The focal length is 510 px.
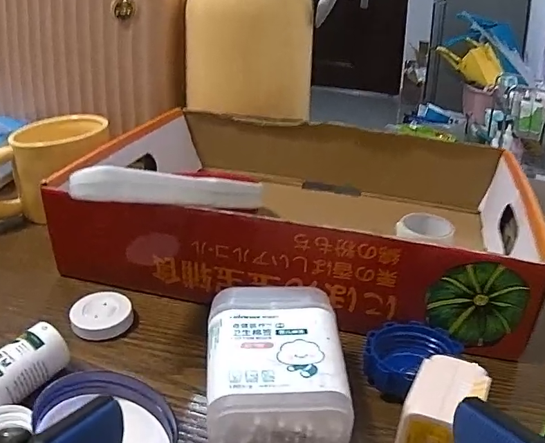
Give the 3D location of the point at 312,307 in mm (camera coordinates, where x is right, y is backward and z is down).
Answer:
(19, -250, 42)

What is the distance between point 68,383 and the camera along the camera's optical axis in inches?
8.75

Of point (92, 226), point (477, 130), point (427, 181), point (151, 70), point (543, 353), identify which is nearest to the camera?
point (543, 353)

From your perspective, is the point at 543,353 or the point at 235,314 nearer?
the point at 235,314

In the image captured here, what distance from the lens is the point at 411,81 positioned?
12.076 feet

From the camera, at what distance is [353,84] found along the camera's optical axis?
14.698 feet

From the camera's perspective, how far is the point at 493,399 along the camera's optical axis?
9.82 inches

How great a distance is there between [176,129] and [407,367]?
0.332m

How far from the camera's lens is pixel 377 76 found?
4376 millimetres

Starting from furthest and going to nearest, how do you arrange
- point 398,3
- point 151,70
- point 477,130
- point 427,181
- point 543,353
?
point 398,3 → point 477,130 → point 151,70 → point 427,181 → point 543,353

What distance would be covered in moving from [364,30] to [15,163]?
429.7cm

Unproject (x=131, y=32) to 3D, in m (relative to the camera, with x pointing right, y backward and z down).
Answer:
(-0.149, -0.510, -0.203)

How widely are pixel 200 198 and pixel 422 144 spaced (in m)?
0.237

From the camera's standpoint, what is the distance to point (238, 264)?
0.982ft

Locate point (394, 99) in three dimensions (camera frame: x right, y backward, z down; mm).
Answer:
(1046, -4319, -1077)

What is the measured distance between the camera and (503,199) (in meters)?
0.396

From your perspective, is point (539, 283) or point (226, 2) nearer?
point (539, 283)

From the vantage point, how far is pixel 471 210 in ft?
1.534

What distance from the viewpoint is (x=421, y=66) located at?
340.4 cm

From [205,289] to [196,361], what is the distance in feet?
0.175

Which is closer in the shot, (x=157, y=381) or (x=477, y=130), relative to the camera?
(x=157, y=381)

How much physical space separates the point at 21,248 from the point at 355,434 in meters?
0.309

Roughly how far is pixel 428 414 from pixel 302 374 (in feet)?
0.183
